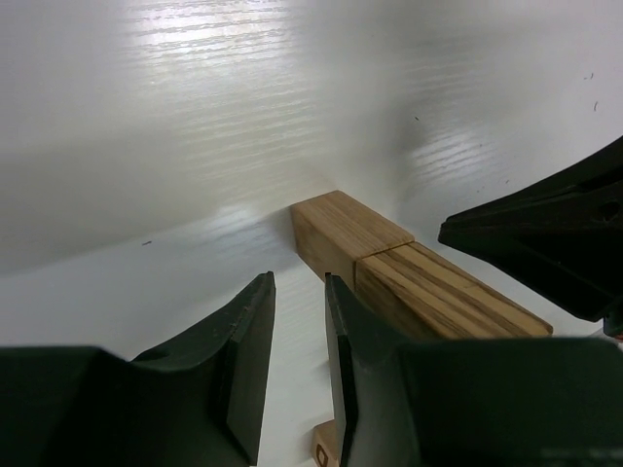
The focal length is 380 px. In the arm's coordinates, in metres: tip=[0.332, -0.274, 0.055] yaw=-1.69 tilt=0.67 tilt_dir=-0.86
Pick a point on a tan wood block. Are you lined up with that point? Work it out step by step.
Tan wood block: pixel (338, 231)
Spot straight below the gripper: (255, 238)
Offset right in the picture: about 0.025 m
Offset up in the picture: about 0.013 m
Picture right, in the arm's axes = (cos(yaw), sin(yaw)) = (cos(-1.69), sin(-1.69)) = (-0.119, -0.993)
Picture up, in the arm's axes = (-sin(yaw), cos(yaw)) = (0.993, -0.119)
Move = offset right * picture right + offset up * picture up = 0.025 * (-0.119, -0.993) + 0.013 * (0.993, -0.119) = (0.010, -0.026) m
New position = tip + move = (0.332, -0.274) + (0.010, -0.026) = (0.342, -0.300) m
Distance to move = sqrt(0.010^2 + (-0.026)^2) = 0.028 m
Lined up (within 0.02 m)? 0.028 >= 0.02, so no
